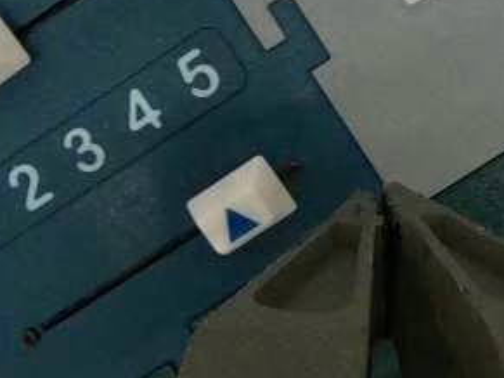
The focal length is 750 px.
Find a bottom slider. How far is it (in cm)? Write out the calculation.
Position in the image: (241, 203)
Edge pixels: (201, 233), (280, 180)
Span in pixels = √((280 - 201)² + (233 - 180)²) = 95 px
Physical span ≈ 1.9 cm
Depth = focal length · physical span / span in pixels = 750 · 1.9 / 95 = 15.0 cm
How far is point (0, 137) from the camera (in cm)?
16.1
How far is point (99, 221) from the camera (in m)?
0.16
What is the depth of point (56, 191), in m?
0.16
